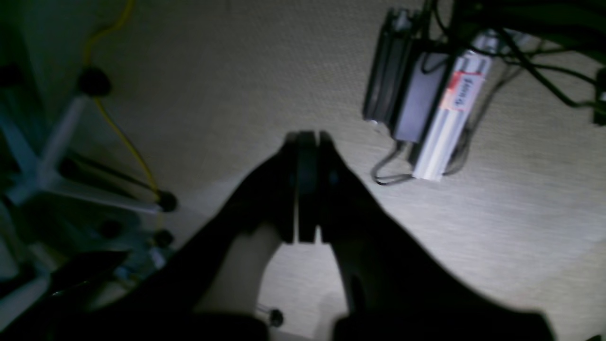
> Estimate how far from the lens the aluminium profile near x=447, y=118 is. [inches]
22.7 in.
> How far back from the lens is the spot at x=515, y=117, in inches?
23.4 in.
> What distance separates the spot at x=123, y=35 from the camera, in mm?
692 mm.
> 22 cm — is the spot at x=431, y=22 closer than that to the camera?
No.
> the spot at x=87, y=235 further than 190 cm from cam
No.
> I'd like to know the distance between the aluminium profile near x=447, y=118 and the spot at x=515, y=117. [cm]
17.1 cm.
